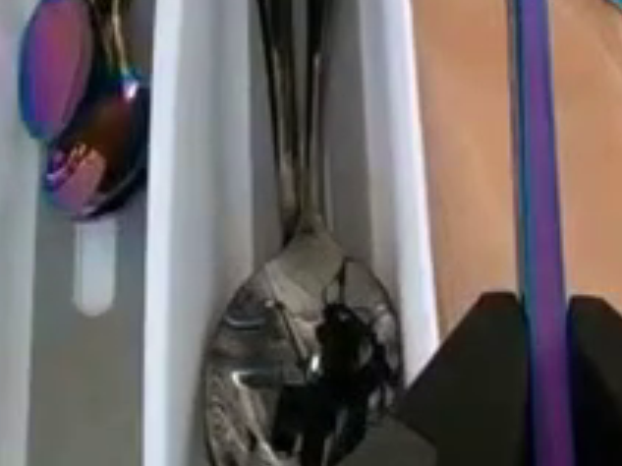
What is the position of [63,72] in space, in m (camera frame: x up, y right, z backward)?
(0.043, -0.065, -0.265)

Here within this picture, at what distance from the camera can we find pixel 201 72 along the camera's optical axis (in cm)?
25.9

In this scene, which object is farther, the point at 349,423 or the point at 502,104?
the point at 502,104

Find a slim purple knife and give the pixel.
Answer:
(529, 154)

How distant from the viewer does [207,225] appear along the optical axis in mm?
250

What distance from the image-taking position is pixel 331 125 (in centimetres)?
25.7

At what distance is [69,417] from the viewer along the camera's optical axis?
0.26m

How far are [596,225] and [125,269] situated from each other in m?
0.12

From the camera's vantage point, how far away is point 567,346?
8.9 cm

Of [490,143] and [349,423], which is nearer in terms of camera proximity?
[349,423]

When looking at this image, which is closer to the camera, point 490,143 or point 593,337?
point 593,337

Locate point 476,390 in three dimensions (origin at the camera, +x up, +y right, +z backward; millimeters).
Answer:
(-13, 14, -79)

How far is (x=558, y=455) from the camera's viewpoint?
0.09m

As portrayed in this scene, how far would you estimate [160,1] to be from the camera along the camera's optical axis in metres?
0.25

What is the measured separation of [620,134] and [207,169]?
0.11 metres

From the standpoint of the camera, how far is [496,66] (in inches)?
10.22

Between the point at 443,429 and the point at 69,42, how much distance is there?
219mm

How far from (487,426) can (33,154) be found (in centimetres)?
22.0
